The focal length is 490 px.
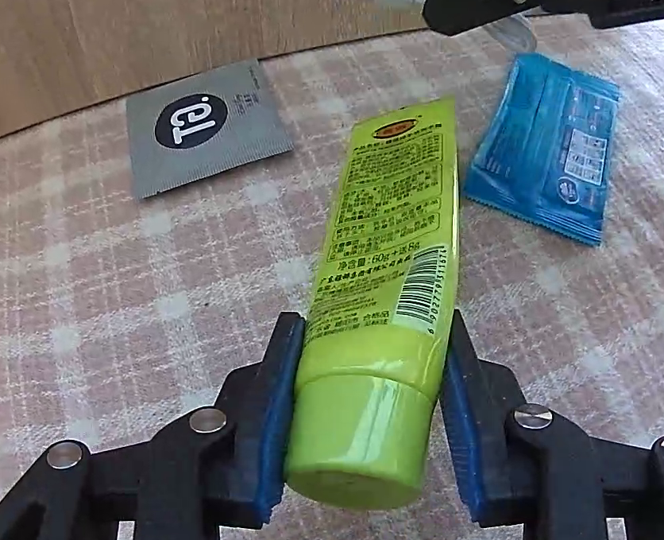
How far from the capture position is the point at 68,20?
20.7 centimetres

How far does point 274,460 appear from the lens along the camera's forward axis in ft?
0.257

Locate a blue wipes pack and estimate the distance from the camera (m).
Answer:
(546, 160), 0.216 m

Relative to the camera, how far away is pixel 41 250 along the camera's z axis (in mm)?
201

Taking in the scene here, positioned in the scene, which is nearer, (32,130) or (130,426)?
(130,426)

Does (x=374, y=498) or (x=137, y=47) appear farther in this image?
(x=137, y=47)

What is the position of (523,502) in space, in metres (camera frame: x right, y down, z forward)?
(0.028, 0.037, 0.065)

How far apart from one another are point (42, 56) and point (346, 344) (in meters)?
0.241

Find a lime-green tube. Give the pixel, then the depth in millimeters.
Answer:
(391,215), 121 millimeters

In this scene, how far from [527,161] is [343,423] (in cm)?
18.1

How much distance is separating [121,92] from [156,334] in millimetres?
151

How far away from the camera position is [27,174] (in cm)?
22.3

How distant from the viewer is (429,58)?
0.263m

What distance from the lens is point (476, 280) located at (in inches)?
7.56

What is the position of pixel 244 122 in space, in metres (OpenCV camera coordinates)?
(-0.045, -0.073, 0.234)

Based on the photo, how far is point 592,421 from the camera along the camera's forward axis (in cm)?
16.0

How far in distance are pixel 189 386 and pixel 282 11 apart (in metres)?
0.202

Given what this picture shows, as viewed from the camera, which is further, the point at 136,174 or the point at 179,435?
the point at 136,174

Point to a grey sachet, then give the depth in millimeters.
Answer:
(209, 136), 232 millimeters

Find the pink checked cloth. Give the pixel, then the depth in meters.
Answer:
[22, 295], 0.190 meters

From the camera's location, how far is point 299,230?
0.207 m
